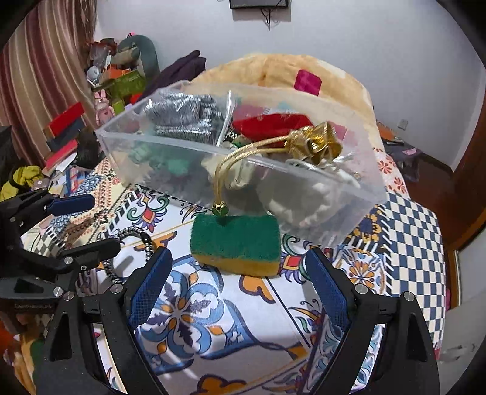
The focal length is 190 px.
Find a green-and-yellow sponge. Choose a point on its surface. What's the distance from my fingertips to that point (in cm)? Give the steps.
Where the fingertips would meet: at (239, 253), depth ~ 12.9 cm
Green-and-yellow sponge: at (243, 244), depth ~ 12.4 cm
Forward = object depth - fingertip depth = 12.4 - 12.9 = -0.5 cm
Right of the fingertips ~ 0.3 cm
Down from the fingertips ~ -0.7 cm
Distance = sqrt(forward**2 + right**2 + down**2) = sqrt((-0.5)**2 + 0.3**2 + (-0.7)**2) = 0.9 cm
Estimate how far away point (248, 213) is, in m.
0.16
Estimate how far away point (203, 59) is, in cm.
74.8
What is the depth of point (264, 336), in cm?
10.7
